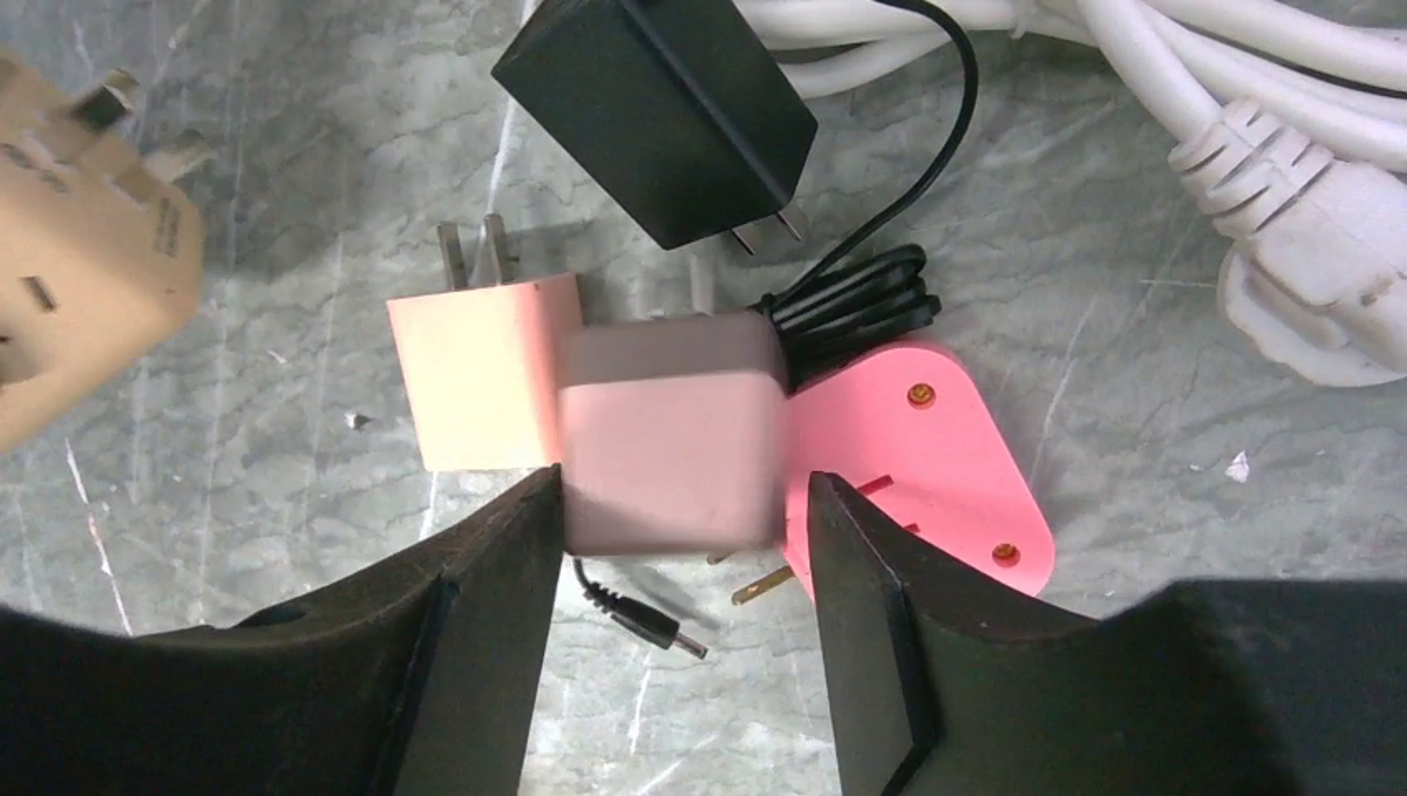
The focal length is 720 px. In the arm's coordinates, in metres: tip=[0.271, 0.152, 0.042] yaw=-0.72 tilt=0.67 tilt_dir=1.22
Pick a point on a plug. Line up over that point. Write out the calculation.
Plug: pixel (647, 82)
Going straight down, the gripper lands at: (688, 485)
Error right in the picture ≈ -0.002 m
Error up in the picture ≈ 0.075 m
Picture right, in the arm's axes = (cos(yaw), sin(yaw)) = (cos(-0.72), sin(-0.72)) = (0.752, -0.659)
Picture up, in the arm's axes = (-sin(yaw), cos(yaw)) = (0.659, 0.752)
Move = error right × picture right + error up × picture up = -0.002 × (0.752, -0.659) + 0.075 × (0.659, 0.752) = (0.048, 0.058) m
Target = tip + move = (0.271, 0.152) + (0.048, 0.058) = (0.319, 0.210) m
Length of the move = √(0.048² + 0.058²) = 0.075 m
Lined up already (within 0.02 m)? 0.075 ≥ 0.02, so no
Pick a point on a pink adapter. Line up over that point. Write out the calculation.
Pink adapter: pixel (891, 423)
Going straight down, the gripper lands at: (688, 485)
Error right in the picture ≈ 0.040 m
Error up in the picture ≈ 0.011 m
Picture right, in the arm's axes = (cos(yaw), sin(yaw)) = (cos(-0.72), sin(-0.72)) = (0.752, -0.659)
Picture up, in the arm's axes = (-sin(yaw), cos(yaw)) = (0.659, 0.752)
Move = error right × picture right + error up × picture up = 0.040 × (0.752, -0.659) + 0.011 × (0.659, 0.752) = (0.037, -0.018) m
Target = tip + move = (0.271, 0.152) + (0.037, -0.018) = (0.308, 0.134) m
Length of the move = √(0.037² + (-0.018)²) = 0.041 m
Lined up already (within 0.02 m)? 0.041 ≥ 0.02, so no
